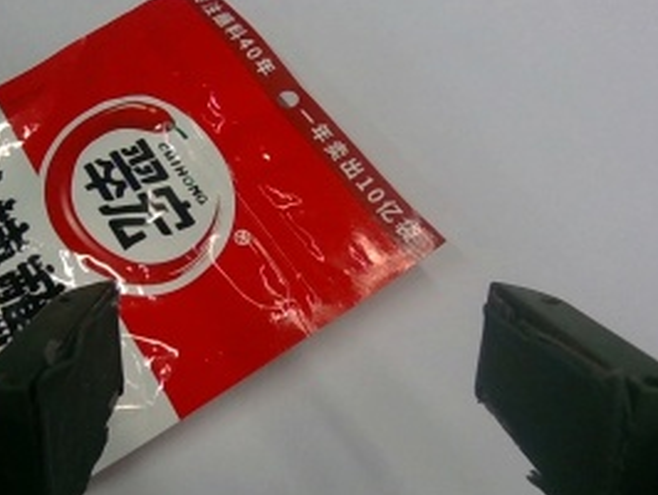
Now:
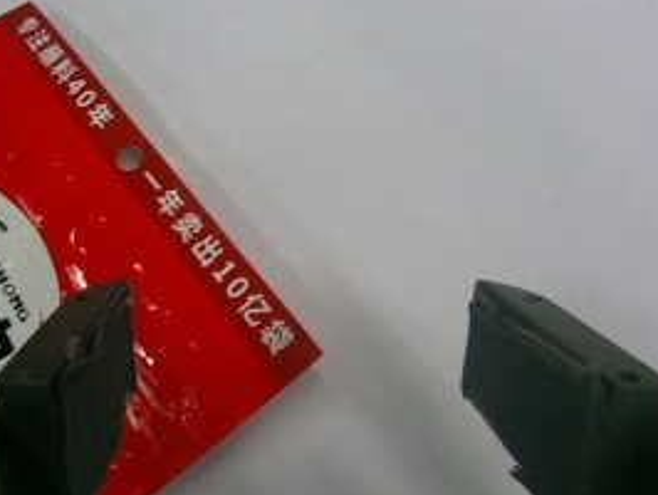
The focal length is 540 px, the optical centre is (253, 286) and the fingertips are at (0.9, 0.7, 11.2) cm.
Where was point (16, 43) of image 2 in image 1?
[193, 8]
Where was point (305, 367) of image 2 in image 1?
[431, 251]
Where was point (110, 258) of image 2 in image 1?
[273, 167]
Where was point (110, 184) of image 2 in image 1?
[272, 115]
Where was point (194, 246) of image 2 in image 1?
[341, 164]
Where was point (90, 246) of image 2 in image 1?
[257, 157]
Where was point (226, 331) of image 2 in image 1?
[368, 224]
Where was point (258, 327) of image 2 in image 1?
[393, 223]
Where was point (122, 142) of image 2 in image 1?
[283, 87]
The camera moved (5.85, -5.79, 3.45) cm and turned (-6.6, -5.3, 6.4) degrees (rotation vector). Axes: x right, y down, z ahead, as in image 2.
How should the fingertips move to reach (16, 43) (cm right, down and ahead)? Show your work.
Match in image 1: (193, 8)
Lens distortion: small
With the camera's turn undone = (193, 8) rotated by (6.6, 5.3, -6.4) degrees = (205, -67)
Disparity in x = 205 − 16 = 189 px
Pixels from centre = 205 − 253 = -48 px
Depth = (focal length × move right − pixels from centre × move ahead) / disparity = (540 × 5.85 − (-48) × 3.45) / 189 = (3159 − (-165.6)) / 189 = 3324.6 / 189 = 17.6 cm
Right of the camera = (x − centre x) × depth / focal length = (16 − 253) × 17.6 / 540 = -7.7 cm
Down from the camera = (y − centre y) × depth / focal length = (43 − 286) × 17.6 / 540 = -7.9 cm
From the fingertips = (right, down, depth) − fingertips = (-7.7, -7.9, 17.6) − (0.9, 0.7, 11.2) = (-8.6, -8.6, 6.4) cm
If I closed now, would that point be between the fingertips? no
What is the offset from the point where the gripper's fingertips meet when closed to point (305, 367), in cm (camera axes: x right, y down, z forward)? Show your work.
Match in image 1: (431, 251)
Lens distortion: small
With the camera's turn undone = (431, 251) rotated by (6.6, 5.3, -6.4) degrees = (483, 162)
Disparity in y = 162 − 367 = -205 px
Pixels from centre = 162 − 286 = -124 px
Depth = (focal length × move down − pixels from centre × move ahead) / disparity = (540 × (-5.79) − (-124) × 3.45) / (-205) = (-3126.6 − (-427.8)) / (-205) = -2698.8 / (-205) = 13.2 cm
Right of the camera = (x − centre x) × depth / focal length = (305 − 253) × 13.2 / 540 = 1.3 cm
Down from the camera = (y − centre y) × depth / focal length = (367 − 286) × 13.2 / 540 = 2.0 cm
From the fingertips = (right, down, depth) − fingertips = (1.3, 2.0, 13.2) − (0.9, 0.7, 11.2) = (0.4, 1.3, 2.0) cm
If I closed now, would that point be between the fingertips? no
